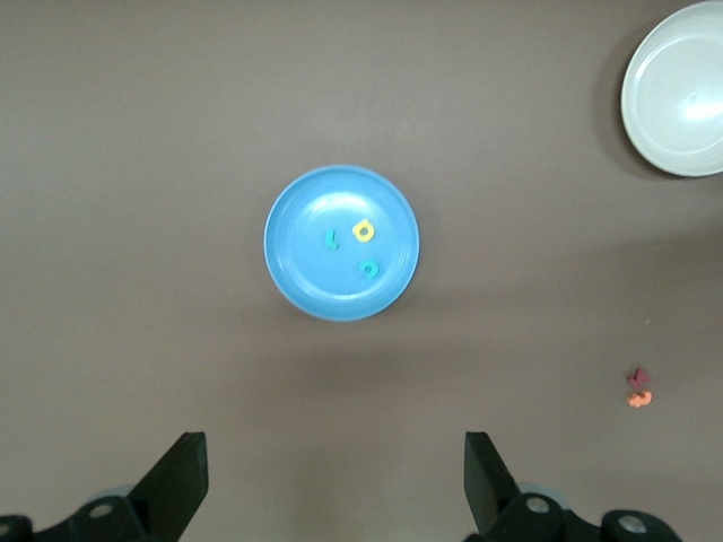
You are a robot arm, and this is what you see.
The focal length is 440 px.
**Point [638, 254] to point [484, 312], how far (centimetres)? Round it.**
It's about 22cm.

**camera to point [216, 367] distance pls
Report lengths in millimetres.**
610mm.

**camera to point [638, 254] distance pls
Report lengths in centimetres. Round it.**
About 58cm.

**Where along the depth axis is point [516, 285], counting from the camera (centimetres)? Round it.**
Estimated at 59cm.

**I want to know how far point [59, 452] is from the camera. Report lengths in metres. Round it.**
Point [59, 452] sits about 0.63m away.

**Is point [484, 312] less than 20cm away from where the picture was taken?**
no

